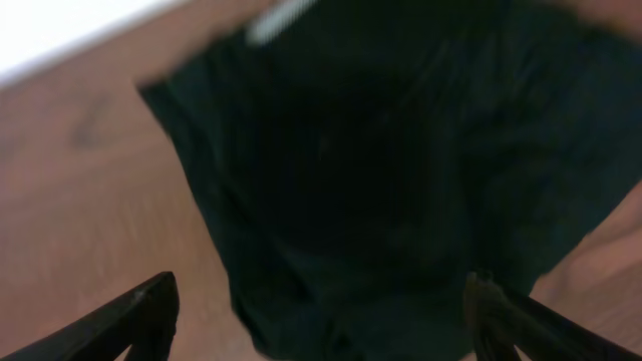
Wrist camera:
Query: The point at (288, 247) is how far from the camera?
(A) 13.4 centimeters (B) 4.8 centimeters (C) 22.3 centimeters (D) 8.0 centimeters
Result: C
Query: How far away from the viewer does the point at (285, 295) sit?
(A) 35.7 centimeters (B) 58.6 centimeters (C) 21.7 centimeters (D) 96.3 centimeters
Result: C
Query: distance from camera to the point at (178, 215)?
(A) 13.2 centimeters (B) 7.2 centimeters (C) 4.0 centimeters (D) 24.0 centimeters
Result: D
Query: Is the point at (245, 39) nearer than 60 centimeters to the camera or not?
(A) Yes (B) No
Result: A
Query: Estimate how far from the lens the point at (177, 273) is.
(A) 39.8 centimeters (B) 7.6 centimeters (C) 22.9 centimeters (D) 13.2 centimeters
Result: C
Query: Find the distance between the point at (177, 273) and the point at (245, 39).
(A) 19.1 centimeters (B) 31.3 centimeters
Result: A
